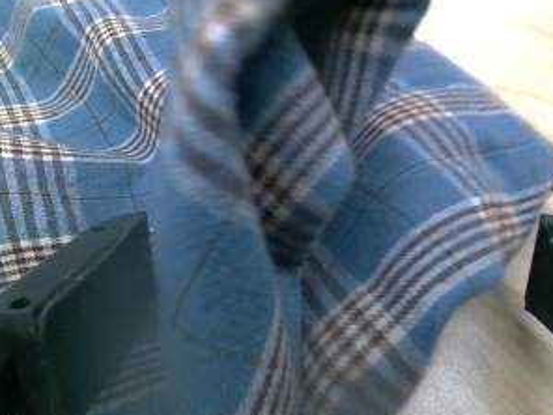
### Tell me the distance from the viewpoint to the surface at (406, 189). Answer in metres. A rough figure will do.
~0.07 m.

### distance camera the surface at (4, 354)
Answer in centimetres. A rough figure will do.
~6 cm.

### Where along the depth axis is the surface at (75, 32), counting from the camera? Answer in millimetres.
~124 mm.

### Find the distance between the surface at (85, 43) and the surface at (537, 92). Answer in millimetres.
~152 mm.

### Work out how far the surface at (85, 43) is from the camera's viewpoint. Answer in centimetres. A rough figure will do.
~12 cm.

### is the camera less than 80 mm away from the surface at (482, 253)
Yes.

